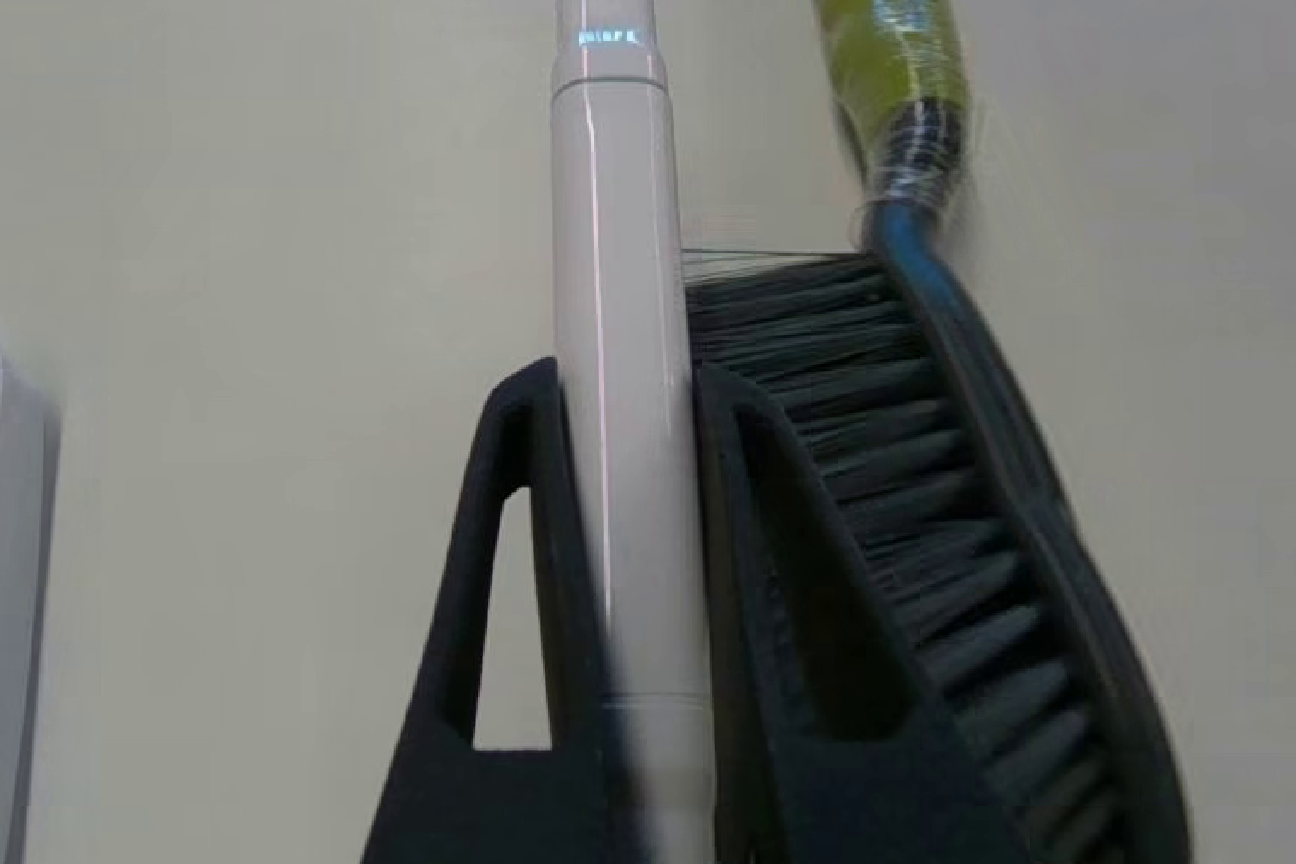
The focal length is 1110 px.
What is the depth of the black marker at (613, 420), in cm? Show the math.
Physical size ≈ 1.3 cm
Edges: (570, 424), (692, 415)
Apparent size = √((692 - 570)² + (424 - 415)²) = 122 px
Depth = focal length × physical size / apparent size = 1110 × 1.3 / 122 = 11.8 cm
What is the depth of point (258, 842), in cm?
20.3
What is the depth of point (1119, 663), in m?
0.153
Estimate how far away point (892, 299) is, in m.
0.203
